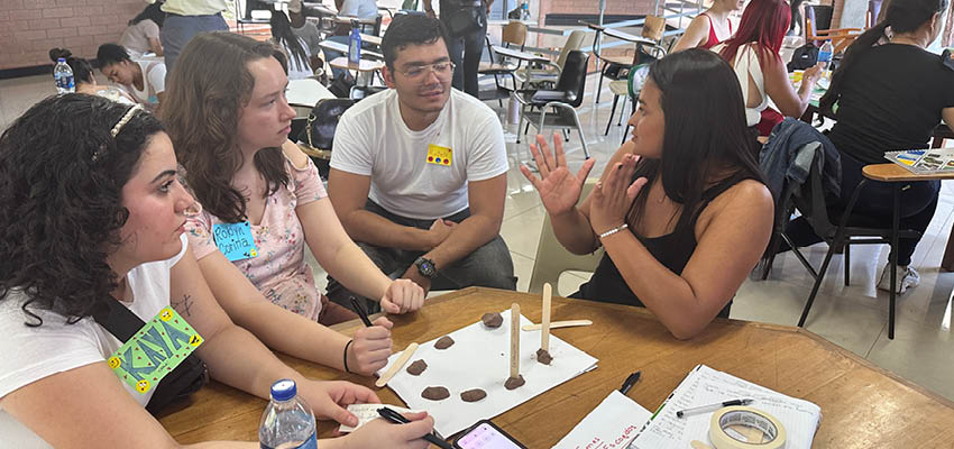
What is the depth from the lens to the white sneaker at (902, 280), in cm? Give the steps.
Edges: (879, 276), (919, 283)
Actual span across the line of sight ≈ 20.1 cm
Span in pixels = √((919 - 879)² + (283 - 276)²) = 41 px
Focal length ≈ 650 px
Depth = focal length × actual span / span in pixels = 650 × 20.1 / 41 = 318.7 cm
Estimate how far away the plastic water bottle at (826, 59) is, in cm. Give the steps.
Edges: (826, 40), (823, 77)
Actual span across the line of sight ≈ 25.1 cm
Span in pixels = √((826 - 823)² + (77 - 40)²) = 37 px
Depth = focal length × actual span / span in pixels = 650 × 25.1 / 37 = 440.9 cm
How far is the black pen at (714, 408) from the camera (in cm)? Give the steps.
Edges: (675, 415), (753, 399)
Actual span across the line of sight ≈ 14.1 cm
Span in pixels = √((753 - 675)² + (415 - 399)²) = 80 px
Depth = focal length × actual span / span in pixels = 650 × 14.1 / 80 = 114.6 cm
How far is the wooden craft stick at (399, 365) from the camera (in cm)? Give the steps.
Edges: (416, 342), (375, 386)
Actual span across the line of sight ≈ 11.7 cm
Span in pixels = √((416 - 375)² + (386 - 342)²) = 60 px
Depth = focal length × actual span / span in pixels = 650 × 11.7 / 60 = 126.7 cm
